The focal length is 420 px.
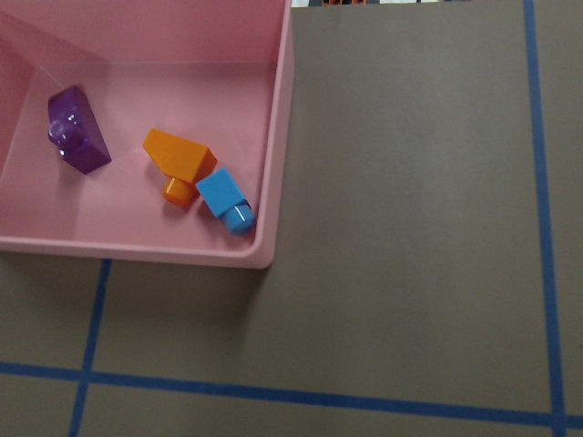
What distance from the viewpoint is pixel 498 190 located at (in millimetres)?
376

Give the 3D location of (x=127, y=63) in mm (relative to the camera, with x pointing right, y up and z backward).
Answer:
(-184, 171, -468)

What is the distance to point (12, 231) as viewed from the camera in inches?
16.65

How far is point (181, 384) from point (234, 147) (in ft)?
0.735

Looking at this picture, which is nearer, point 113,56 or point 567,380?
point 567,380

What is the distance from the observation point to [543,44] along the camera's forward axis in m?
0.413

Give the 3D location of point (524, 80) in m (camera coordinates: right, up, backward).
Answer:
(0.222, 0.131, -0.404)

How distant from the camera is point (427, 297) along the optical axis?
35.7cm

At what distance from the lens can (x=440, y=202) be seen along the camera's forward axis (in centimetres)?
37.9

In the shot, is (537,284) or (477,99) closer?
(537,284)

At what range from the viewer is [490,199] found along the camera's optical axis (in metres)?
0.375

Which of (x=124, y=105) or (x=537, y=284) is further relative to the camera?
(x=124, y=105)

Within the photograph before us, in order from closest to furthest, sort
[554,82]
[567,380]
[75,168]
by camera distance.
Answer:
[567,380], [554,82], [75,168]

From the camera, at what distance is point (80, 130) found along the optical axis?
0.395m

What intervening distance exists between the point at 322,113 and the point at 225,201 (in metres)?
0.136

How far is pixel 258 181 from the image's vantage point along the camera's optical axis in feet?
1.330

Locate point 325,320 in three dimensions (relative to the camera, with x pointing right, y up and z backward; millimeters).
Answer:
(28, -89, -362)

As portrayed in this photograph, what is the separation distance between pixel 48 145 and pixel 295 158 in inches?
10.50

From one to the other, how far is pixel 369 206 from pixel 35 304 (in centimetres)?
32.8

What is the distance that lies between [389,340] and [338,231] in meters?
0.103

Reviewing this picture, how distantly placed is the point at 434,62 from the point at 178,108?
0.265 metres

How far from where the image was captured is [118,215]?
1.357ft

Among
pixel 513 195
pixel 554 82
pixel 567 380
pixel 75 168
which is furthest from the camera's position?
pixel 75 168
